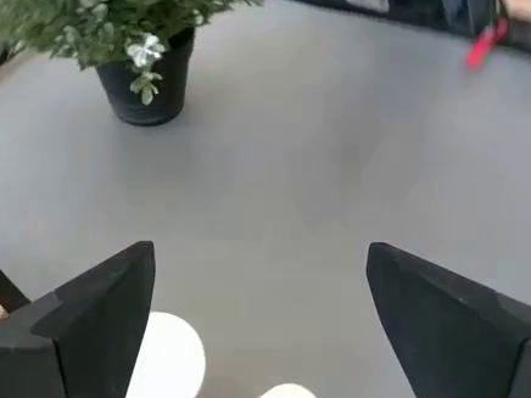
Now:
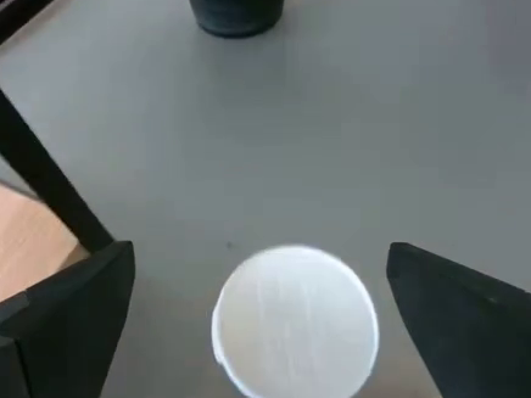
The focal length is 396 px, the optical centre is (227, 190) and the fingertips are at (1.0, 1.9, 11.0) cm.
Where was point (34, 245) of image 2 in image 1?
out of view
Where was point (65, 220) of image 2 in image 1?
out of view
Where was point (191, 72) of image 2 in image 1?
[106, 154]
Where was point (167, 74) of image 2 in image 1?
[84, 156]
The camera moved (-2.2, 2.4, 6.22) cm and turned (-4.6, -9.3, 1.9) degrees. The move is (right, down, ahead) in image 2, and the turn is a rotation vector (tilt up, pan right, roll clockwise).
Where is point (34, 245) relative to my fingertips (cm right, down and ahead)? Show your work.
Same point in image 1: out of view, so can't triangulate
Depth by eye ≈ 15.2 cm
Right of the camera = (x - centre x) * depth / focal length = (34 - 227) * 15.2 / 396 = -7.4 cm
Down from the camera = (y - centre y) * depth / focal length = (245 - 190) * 15.2 / 396 = 2.1 cm
Offset = (right, down, depth) - fingertips = (-7.4, 2.1, 15.2) - (1.0, 1.9, 11.0) = (-8.4, 0.2, 4.2) cm
Between the fingers? no
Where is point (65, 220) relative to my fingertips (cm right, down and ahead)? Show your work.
Same point in image 1: out of view, so can't triangulate
Depth by eye ≈ 13.4 cm
Right of the camera = (x - centre x) * depth / focal length = (65 - 227) * 13.4 / 396 = -5.5 cm
Down from the camera = (y - centre y) * depth / focal length = (220 - 190) * 13.4 / 396 = 1.0 cm
Offset = (right, down, depth) - fingertips = (-5.5, 1.0, 13.4) - (1.0, 1.9, 11.0) = (-6.5, -0.9, 2.4) cm
Between the fingers? no
